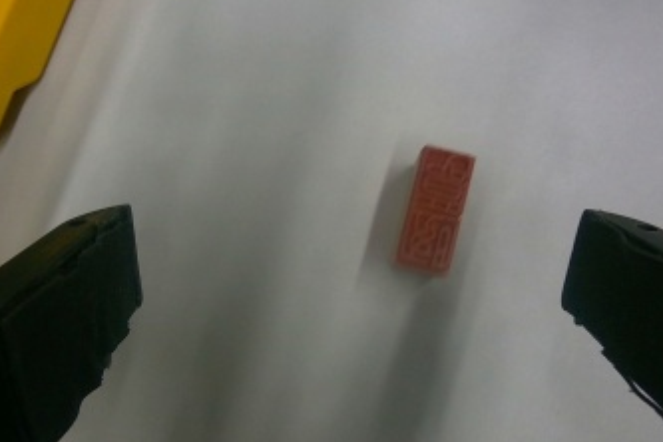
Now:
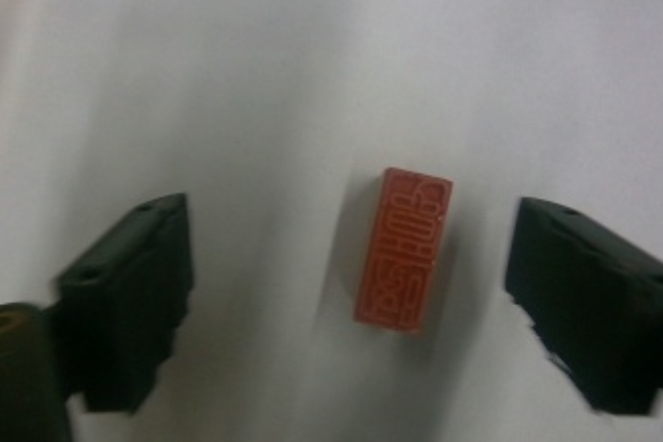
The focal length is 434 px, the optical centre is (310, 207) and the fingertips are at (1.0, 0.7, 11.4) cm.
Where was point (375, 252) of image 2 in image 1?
[413, 208]
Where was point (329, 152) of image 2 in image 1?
[376, 135]
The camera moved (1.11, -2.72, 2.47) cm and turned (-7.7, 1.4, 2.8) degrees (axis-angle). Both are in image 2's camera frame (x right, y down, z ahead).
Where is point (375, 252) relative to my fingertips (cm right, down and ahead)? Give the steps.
In image 1: (413, 208)
Lens distortion: small
With the camera's turn undone = (413, 208) rotated by (7.7, -1.4, -2.8) degrees = (401, 145)
Parallax in y = 145 - 252 = -107 px
Pixels from centre = 145 - 207 = -62 px
Depth = (focal length * move down - pixels from centre * move ahead) / parallax = (434 * (-2.72) - (-62) * 2.47) / (-107) = (-1180.48 - (-153.14)) / (-107) = -1027.34 / (-107) = 9.6 cm
Right of the camera = (x - centre x) * depth / focal length = (375 - 310) * 9.6 / 434 = 1.4 cm
Down from the camera = (y - centre y) * depth / focal length = (252 - 207) * 9.6 / 434 = 1.0 cm
From the fingertips = (right, down, depth) - fingertips = (1.4, 1.0, 9.6) - (1.0, 0.7, 11.4) = (0.4, 0.3, -1.8) cm
Is that point where the fingertips would close? yes
